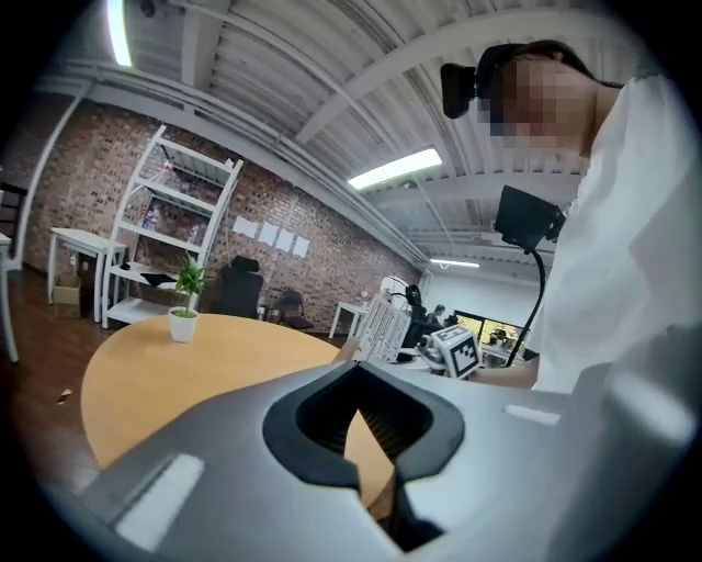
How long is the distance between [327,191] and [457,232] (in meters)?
2.722

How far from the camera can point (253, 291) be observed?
1884 mm

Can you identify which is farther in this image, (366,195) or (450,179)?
(366,195)

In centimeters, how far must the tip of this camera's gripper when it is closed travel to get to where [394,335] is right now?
20.4

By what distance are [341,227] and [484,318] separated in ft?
14.820

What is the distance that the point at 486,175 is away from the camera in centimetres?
162.0

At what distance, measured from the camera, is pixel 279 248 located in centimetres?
237.4

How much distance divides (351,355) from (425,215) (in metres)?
3.594

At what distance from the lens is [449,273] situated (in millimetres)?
4565

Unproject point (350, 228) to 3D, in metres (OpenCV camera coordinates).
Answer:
(-0.049, -1.022, 3.244)

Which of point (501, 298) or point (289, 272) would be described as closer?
point (289, 272)

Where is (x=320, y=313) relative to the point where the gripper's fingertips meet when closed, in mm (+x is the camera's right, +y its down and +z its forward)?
(-611, 585, 2939)

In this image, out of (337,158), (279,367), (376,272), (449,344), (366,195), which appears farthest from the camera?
(376,272)

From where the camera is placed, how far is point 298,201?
245.2cm

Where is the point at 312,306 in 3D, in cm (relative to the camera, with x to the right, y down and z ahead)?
(-73.3, 49.0, 290.3)

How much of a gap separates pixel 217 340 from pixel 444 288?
206.31 inches

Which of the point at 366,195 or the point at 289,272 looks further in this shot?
the point at 366,195

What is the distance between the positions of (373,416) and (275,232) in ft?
8.601

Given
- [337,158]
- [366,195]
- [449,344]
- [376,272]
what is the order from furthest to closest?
[376,272]
[366,195]
[337,158]
[449,344]

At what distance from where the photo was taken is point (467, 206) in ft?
7.911

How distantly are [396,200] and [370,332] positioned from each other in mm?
2884

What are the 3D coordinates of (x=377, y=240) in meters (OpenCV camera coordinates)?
(0.592, -0.917, 3.834)

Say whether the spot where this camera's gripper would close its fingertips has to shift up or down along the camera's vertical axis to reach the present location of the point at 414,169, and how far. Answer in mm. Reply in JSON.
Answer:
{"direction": "up", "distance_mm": 1177}

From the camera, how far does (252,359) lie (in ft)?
1.775

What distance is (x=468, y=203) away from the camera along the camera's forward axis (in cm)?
231.6

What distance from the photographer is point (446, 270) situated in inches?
181.86

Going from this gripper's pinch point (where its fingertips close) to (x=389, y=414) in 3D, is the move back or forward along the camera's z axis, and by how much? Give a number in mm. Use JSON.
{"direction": "back", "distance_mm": 25}
